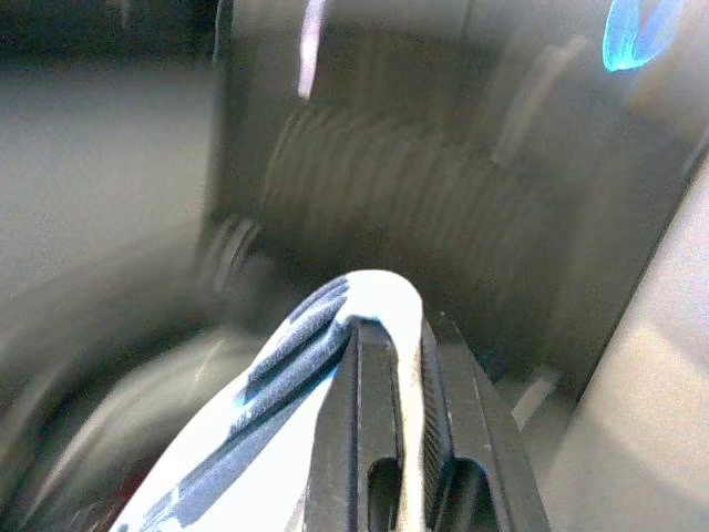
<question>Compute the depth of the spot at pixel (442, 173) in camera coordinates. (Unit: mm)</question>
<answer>421 mm</answer>
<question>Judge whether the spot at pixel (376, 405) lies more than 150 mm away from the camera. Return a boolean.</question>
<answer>false</answer>
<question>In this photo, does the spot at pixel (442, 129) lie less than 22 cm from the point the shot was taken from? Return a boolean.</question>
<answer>false</answer>
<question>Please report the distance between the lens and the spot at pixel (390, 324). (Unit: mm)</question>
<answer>92 mm</answer>
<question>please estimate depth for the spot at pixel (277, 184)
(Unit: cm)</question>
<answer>51.4 cm</answer>
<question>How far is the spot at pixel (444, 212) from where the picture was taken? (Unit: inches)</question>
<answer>16.5 in</answer>
